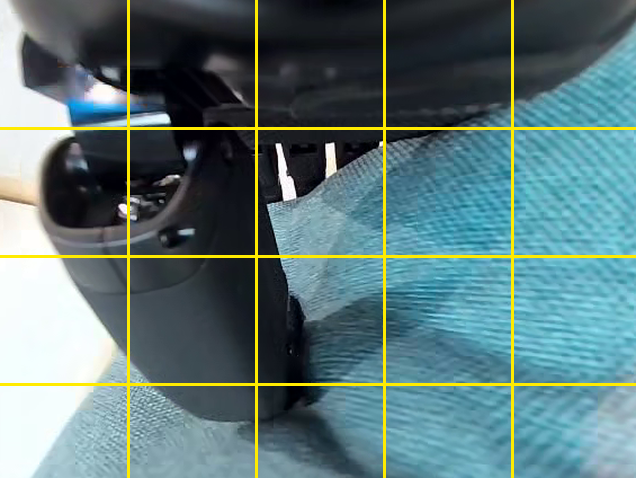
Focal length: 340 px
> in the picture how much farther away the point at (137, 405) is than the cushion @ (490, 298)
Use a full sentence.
The camera's distance to the point at (137, 405) is greater than its distance to the cushion @ (490, 298) by 0.048 m.
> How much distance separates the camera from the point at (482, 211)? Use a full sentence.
In this image, the depth of the point at (482, 211) is roughly 0.066 m.
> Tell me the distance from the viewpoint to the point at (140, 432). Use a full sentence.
Looking through the camera, the point at (140, 432) is about 0.099 m away.
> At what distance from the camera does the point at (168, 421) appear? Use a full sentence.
The camera is separated from the point at (168, 421) by 0.097 m.
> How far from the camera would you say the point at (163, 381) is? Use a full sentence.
The distance from the camera to the point at (163, 381) comes out to 0.065 m.
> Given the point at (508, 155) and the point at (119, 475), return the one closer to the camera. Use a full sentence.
In the depth comparison of the point at (508, 155) and the point at (119, 475), the closer one is the point at (508, 155).
